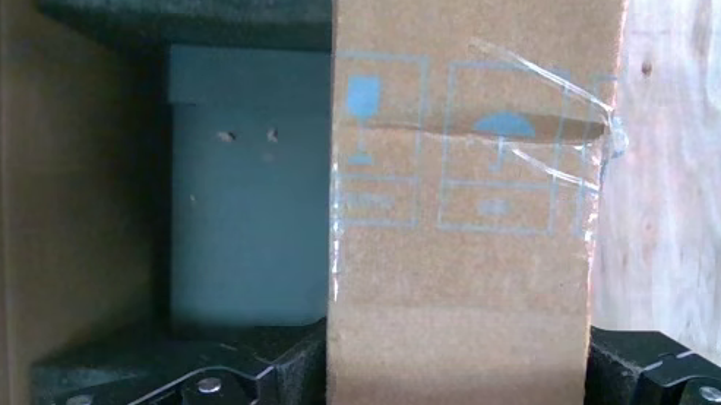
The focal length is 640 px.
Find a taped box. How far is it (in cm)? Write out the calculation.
Pixel: (477, 0)
Edge pixels: (331, 245), (592, 250)
Span in pixels = √((592 - 331)² + (250 - 245)²) = 261 px
True span ≈ 5.0 cm
Depth = focal length · true span / span in pixels = 640 · 5.0 / 261 = 12.3 cm
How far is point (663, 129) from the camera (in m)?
0.41
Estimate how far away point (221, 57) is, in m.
0.43
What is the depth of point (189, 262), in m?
0.48
